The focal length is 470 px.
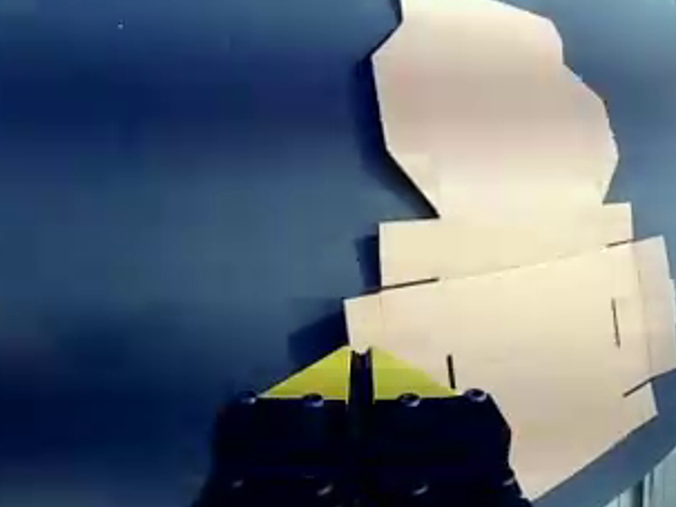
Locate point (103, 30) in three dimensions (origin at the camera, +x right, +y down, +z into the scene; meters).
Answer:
(-0.128, -0.114, 0.209)

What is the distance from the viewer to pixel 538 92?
0.346 m

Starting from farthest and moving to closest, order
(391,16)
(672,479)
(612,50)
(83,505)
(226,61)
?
(672,479) > (612,50) > (391,16) > (226,61) > (83,505)

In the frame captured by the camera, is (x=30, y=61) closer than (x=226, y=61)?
Yes

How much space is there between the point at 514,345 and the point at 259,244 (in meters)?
0.183

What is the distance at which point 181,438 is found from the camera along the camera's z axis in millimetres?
209

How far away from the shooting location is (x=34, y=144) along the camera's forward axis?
7.51 inches

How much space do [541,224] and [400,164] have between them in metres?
0.131

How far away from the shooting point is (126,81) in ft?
0.700

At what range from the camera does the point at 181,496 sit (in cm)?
20.4

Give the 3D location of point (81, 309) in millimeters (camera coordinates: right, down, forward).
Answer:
(-118, 30, 196)

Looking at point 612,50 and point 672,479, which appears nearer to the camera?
point 612,50

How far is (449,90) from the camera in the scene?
0.299 meters

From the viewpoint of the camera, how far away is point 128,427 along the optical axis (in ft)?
0.651

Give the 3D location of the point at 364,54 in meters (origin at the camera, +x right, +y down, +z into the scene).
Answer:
(0.016, -0.125, 0.278)

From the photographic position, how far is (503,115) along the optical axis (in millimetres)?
322

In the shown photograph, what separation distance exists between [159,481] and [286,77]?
22.7 centimetres

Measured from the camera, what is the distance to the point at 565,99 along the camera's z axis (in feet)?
1.186

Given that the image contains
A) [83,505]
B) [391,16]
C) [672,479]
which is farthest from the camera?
[672,479]

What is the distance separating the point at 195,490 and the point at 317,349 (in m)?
0.099

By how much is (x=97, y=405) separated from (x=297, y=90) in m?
0.199

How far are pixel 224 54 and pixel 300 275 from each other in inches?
5.02

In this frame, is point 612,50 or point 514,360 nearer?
point 514,360
